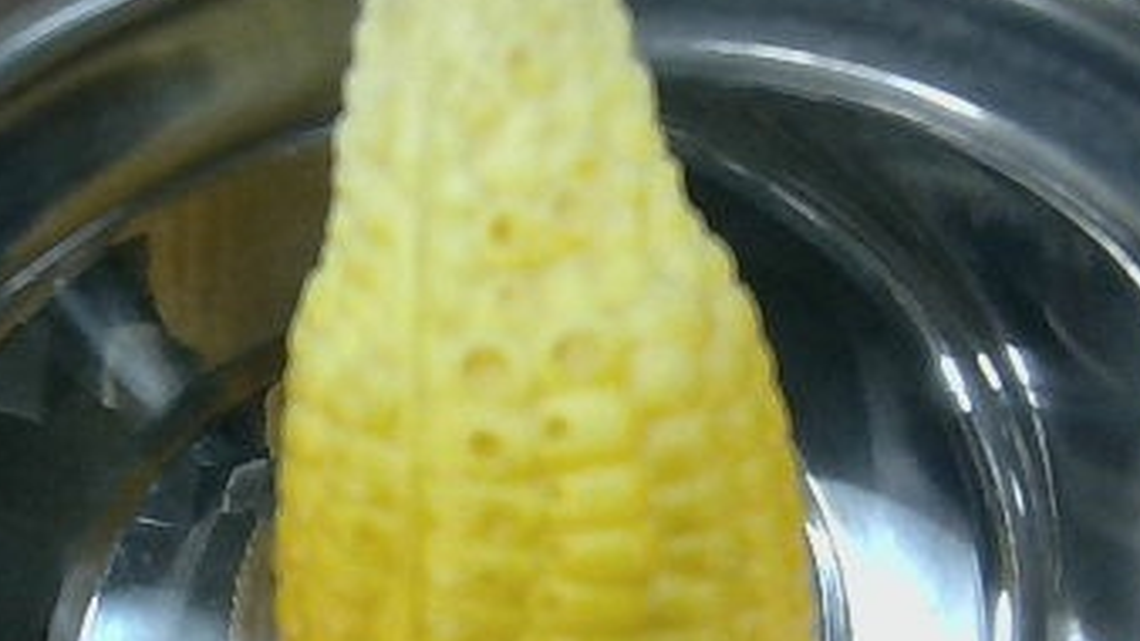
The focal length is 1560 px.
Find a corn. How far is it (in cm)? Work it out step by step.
Pixel: (548, 585)
Edges: (278, 544), (800, 523)
Apparent size = √((800 − 278)² + (544 − 523)²) = 522 px
Real size ≈ 4.2 cm
Depth = focal length × real size / apparent size = 1560 × 4.2 / 522 = 12.6 cm
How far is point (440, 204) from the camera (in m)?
0.12
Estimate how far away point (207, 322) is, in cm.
22.1
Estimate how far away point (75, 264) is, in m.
0.15
